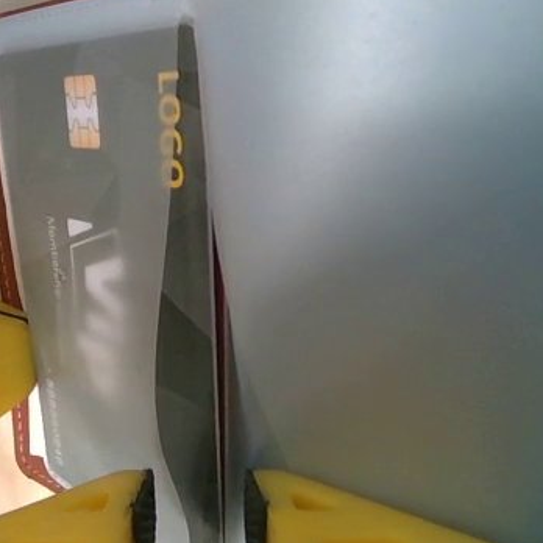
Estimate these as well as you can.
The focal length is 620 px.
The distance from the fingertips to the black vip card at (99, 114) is 6.1 centimetres.
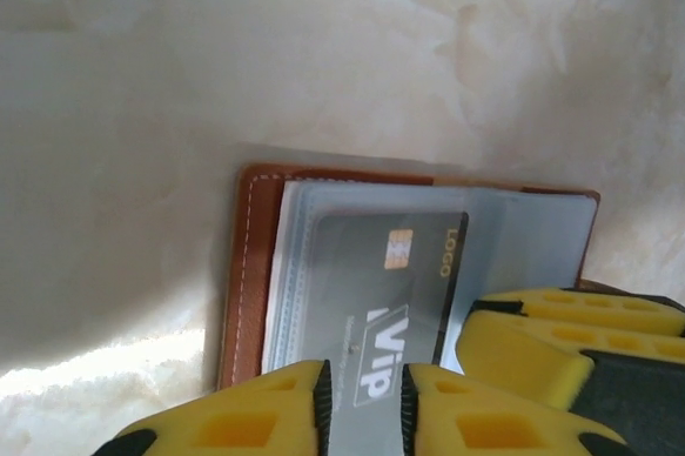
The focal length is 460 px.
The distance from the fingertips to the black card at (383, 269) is 3.8 centimetres.
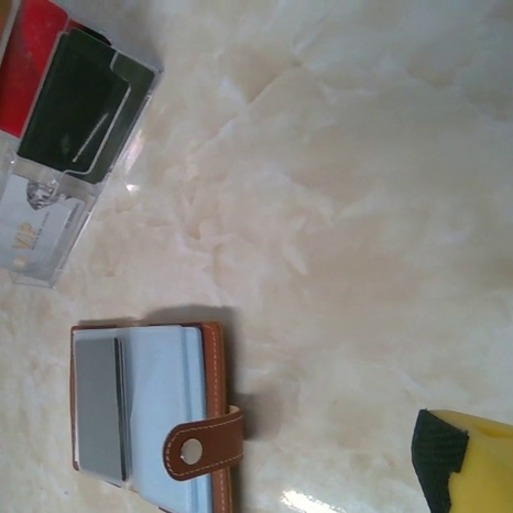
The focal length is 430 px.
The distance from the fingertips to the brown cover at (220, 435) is 9.8 centimetres.
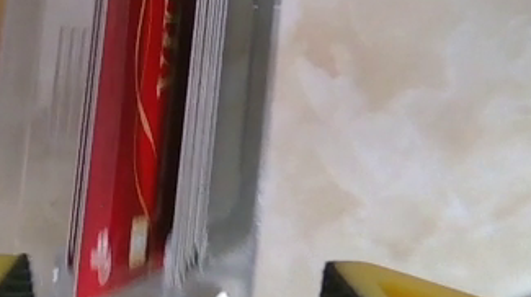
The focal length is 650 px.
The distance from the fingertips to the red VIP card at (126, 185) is 6.1 centimetres.
